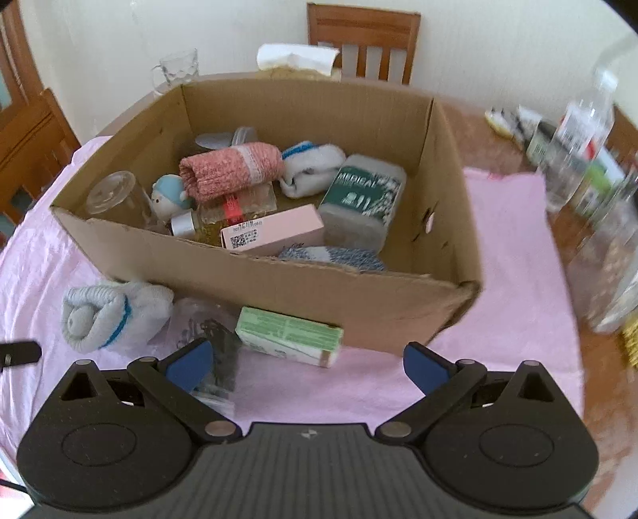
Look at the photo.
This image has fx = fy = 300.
If this were one lens of a stereo pair, which would show the larger disparity between left and right images: the grey-white rolled sock at (107, 317) or the white sock roll?
=> The grey-white rolled sock
Which side of the grey-white rolled sock at (107, 317), left or right from the camera's view, is nearer to the white sock roll for a hand to reach in?
=> Right
If someone denied that the white sock roll is nearer the camera than the flat green packet at (288, 335), would they be wrong or right?
=> Right
Starting a slow downward pan at the top of the picture, which would a viewer see before the other: the pink rolled sock at (231, 169) or the grey-white rolled sock at (107, 317)?
=> The pink rolled sock
